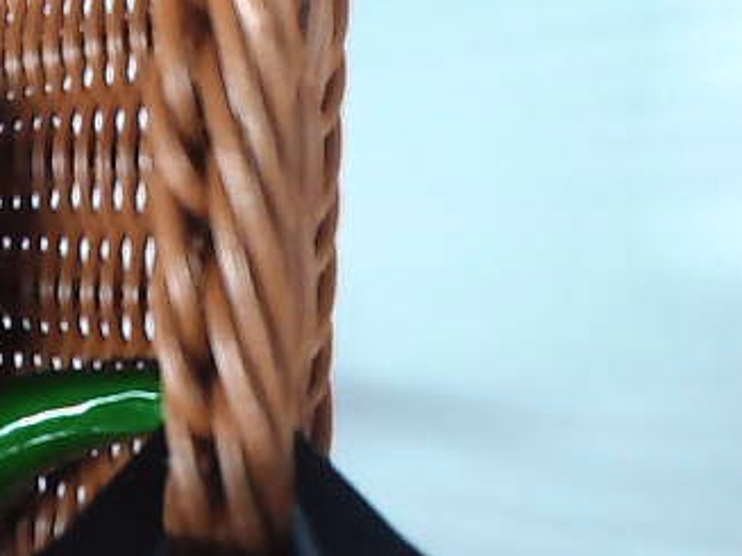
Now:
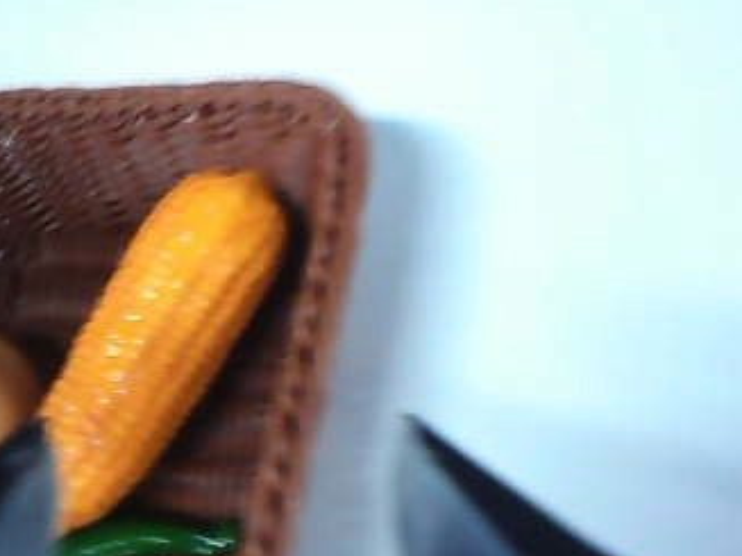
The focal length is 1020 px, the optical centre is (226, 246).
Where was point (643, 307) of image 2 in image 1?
[532, 306]
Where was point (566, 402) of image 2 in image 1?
[465, 432]
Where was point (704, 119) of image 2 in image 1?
[572, 70]
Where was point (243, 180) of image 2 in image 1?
hidden
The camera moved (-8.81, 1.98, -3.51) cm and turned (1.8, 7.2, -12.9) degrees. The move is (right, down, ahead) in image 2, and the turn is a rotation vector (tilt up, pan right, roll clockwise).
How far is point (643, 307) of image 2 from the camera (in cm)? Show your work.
In image 1: (532, 306)
Lens distortion: small
Without the rotation = (532, 306) rotated by (-1.8, -7.2, 12.9) degrees = (375, 387)
Disparity in x = 375 - 643 = -268 px
Pixels from centre = 375 - 226 = 149 px
Depth = (focal length · move right - pixels from centre · move ahead) / disparity = (1020 · (-8.81) - 149 · (-3.51)) / (-268) = (-8986.2 - (-522.99)) / (-268) = -8463.21 / (-268) = 31.6 cm
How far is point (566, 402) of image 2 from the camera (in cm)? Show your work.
In image 1: (465, 432)
Lens distortion: small
Without the rotation = (465, 432) rotated by (-1.8, -7.2, 12.9) degrees = (285, 495)
Disparity in x = 285 - 566 = -281 px
Pixels from centre = 285 - 226 = 59 px
Depth = (focal length · move right - pixels from centre · move ahead) / disparity = (1020 · (-8.81) - 59 · (-3.51)) / (-281) = (-8986.2 - (-207.09)) / (-281) = -8779.11 / (-281) = 31.2 cm
